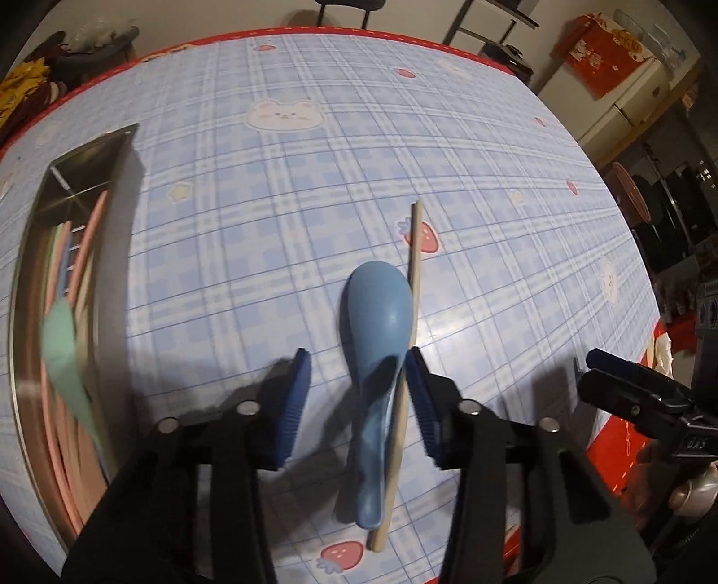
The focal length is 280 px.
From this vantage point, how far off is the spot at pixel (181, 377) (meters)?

Around 0.117 meters

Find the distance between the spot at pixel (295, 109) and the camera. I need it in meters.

Around 0.198 meters

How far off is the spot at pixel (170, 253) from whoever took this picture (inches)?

Around 5.3 inches

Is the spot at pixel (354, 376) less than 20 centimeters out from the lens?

Yes

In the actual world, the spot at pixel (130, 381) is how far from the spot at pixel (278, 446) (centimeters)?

Around 11.0 centimeters

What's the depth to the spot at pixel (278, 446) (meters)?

Around 0.067 meters

